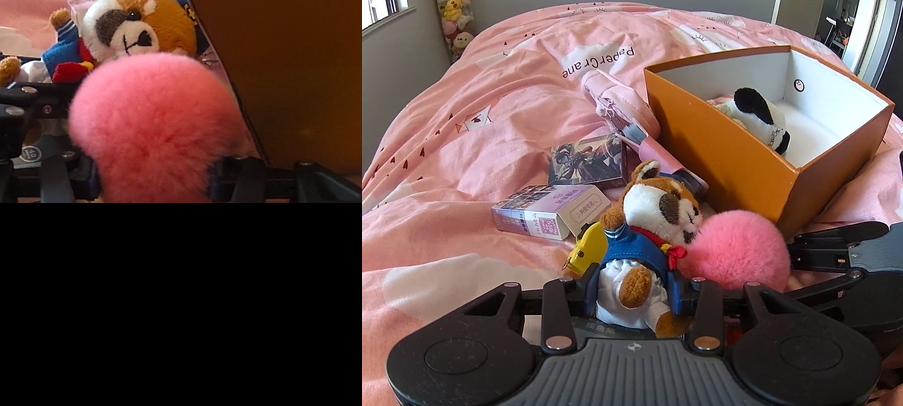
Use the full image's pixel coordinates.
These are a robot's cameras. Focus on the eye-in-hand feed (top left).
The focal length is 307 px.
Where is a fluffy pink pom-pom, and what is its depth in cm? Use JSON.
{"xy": [156, 134], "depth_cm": 9.9}
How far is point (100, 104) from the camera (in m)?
0.108
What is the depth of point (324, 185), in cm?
7.4
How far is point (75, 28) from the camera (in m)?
0.175
